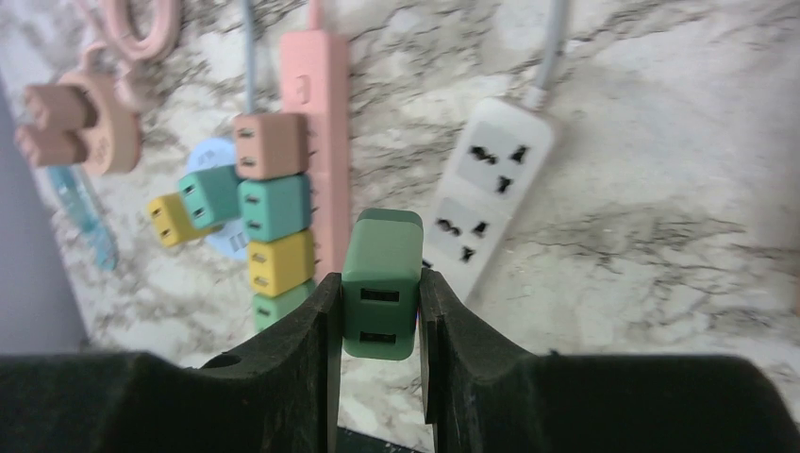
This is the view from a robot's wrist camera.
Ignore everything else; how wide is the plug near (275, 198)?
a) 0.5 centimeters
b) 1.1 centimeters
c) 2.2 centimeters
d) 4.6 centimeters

d) 4.6 centimeters

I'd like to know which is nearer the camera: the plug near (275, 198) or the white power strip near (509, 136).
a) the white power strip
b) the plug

a) the white power strip

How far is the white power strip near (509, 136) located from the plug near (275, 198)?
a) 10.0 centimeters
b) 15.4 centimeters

b) 15.4 centimeters

